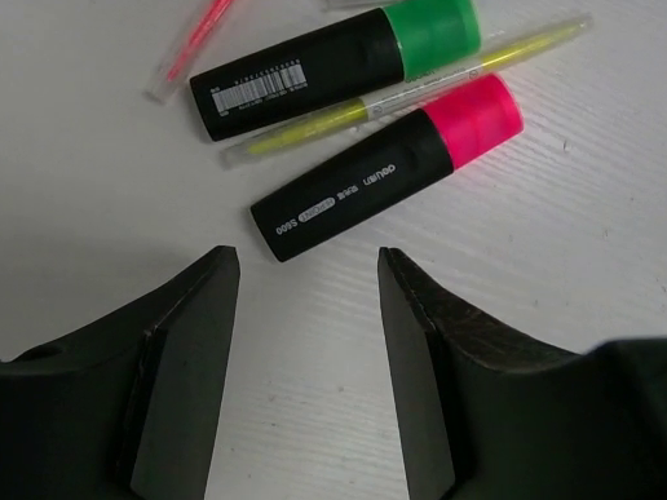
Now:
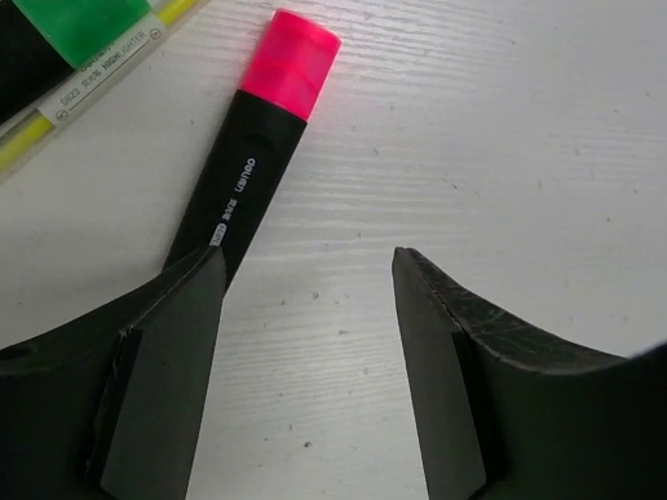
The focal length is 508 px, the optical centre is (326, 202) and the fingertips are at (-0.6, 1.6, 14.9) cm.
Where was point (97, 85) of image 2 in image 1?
[413, 97]
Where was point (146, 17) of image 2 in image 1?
[470, 58]
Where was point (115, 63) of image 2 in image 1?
[434, 85]
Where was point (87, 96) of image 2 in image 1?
[402, 102]
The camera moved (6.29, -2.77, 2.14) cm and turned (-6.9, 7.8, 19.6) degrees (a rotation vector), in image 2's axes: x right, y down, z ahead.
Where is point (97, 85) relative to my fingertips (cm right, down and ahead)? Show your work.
In image 1: (413, 97)
Lens distortion: small
Without the rotation = (413, 97) rotated by (6.9, -7.8, -19.6) degrees = (294, 21)
Shift in x = 294 - 97 = 197 px
Pixels from centre = 294 - 326 = -32 px
Depth = (focal length · move right - pixels from centre · move ahead) / shift = (508 · 6.29 - (-32) · 2.14) / 197 = (3195.32 - (-68.48)) / 197 = 3263.8 / 197 = 16.6 cm
Right of the camera = (x - centre x) · depth / focal length = (97 - 326) · 16.6 / 508 = -7.5 cm
Down from the camera = (y - centre y) · depth / focal length = (85 - 202) · 16.6 / 508 = -3.8 cm
Offset = (right, down, depth) - fingertips = (-7.5, -3.8, 16.6) - (-0.6, 1.6, 14.9) = (-6.9, -5.4, 1.7) cm
Between the fingers? no
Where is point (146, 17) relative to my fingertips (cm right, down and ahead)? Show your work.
In image 1: (470, 58)
Lens distortion: small
Without the rotation = (470, 58) rotated by (6.9, -7.8, -19.6) degrees = (336, -36)
Shift in x = 336 - 146 = 190 px
Pixels from centre = 336 - 326 = 10 px
Depth = (focal length · move right - pixels from centre · move ahead) / shift = (508 · 6.29 - 10 · 2.14) / 190 = (3195.32 - 21.4) / 190 = 3173.92 / 190 = 16.7 cm
Right of the camera = (x - centre x) · depth / focal length = (146 - 326) · 16.7 / 508 = -5.9 cm
Down from the camera = (y - centre y) · depth / focal length = (17 - 202) · 16.7 / 508 = -6.1 cm
Offset = (right, down, depth) - fingertips = (-5.9, -6.1, 16.7) - (-0.6, 1.6, 14.9) = (-5.3, -7.7, 1.8) cm
Between the fingers? no
